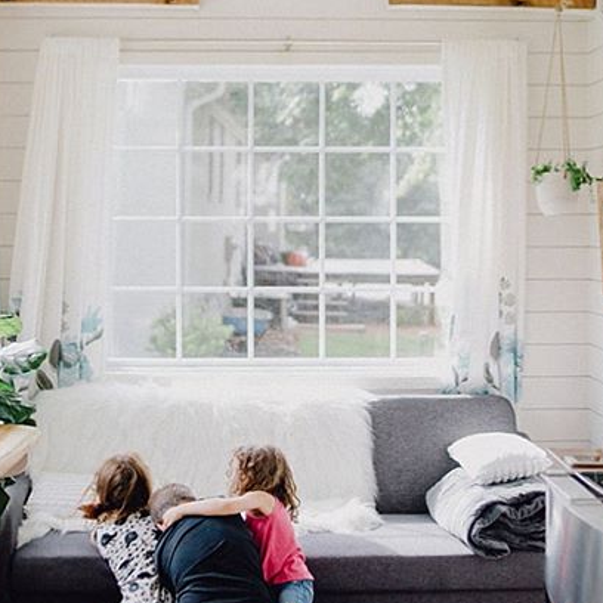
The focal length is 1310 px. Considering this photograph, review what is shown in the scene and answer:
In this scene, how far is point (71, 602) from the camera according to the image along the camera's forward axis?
424cm

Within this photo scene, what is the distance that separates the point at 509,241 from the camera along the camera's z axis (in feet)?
17.2

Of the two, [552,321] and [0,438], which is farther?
[552,321]

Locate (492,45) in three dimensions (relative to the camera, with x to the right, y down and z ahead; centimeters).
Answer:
(77, -102, 526)

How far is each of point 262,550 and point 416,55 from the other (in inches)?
88.8

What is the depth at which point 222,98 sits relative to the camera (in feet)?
18.0

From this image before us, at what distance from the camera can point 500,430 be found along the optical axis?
5.01 metres

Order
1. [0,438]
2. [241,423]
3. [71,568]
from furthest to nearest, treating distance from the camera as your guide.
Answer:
[241,423], [71,568], [0,438]

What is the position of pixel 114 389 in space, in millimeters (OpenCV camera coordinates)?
(-729, 343, 5107)

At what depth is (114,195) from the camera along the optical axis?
17.4 feet

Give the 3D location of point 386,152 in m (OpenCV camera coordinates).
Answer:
(0.36, -0.62, 5.52)

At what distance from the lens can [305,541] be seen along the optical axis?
4.37 m

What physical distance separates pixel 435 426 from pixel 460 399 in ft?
0.54

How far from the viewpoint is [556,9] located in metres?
5.23

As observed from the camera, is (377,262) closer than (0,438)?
No

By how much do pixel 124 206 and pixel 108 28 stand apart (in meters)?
0.72

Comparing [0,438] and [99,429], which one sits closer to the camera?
[0,438]

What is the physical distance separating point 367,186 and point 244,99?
0.63m

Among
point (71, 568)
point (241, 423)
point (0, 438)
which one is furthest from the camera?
point (241, 423)

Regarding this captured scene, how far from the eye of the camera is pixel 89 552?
4.24m

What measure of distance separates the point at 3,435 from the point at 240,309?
2043 millimetres

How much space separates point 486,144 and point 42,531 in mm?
2303

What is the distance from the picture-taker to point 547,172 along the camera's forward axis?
5069 mm
